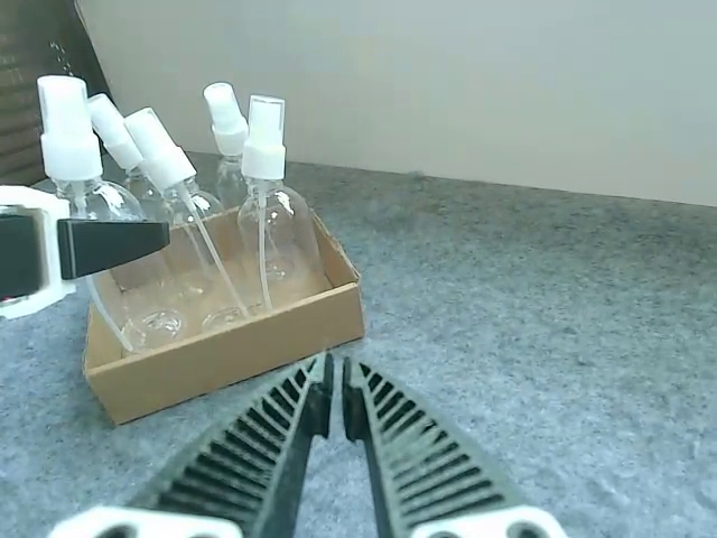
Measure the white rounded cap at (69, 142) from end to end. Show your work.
True span ~ 4.3 cm
Edge pixels: (60, 76), (74, 179)
Span in pixels = sqrt((74 - 60)**2 + (179 - 76)**2) = 104 px
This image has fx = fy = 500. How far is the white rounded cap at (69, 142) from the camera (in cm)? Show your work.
Distance = focal length * true span / span in pixels = 500 * 4.3 / 104 = 20.7 cm
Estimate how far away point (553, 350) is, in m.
0.284
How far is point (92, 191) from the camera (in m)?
0.231
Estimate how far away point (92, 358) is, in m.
0.271
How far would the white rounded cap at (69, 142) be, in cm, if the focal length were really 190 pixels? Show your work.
Distance = focal length * true span / span in pixels = 190 * 4.3 / 104 = 7.9 cm
